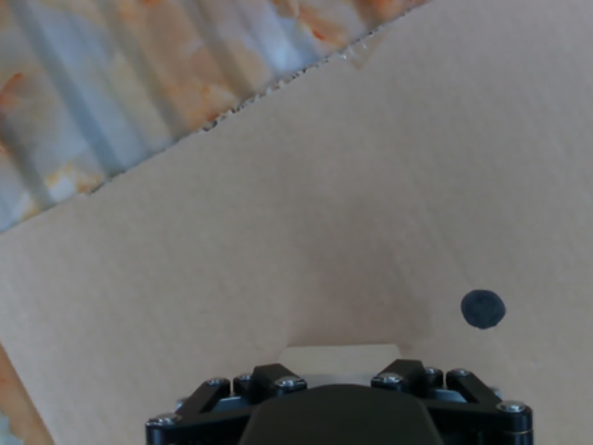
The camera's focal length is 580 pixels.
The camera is 308 millimetres above the tabletop.
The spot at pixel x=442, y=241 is 0 millimetres above the tabletop.
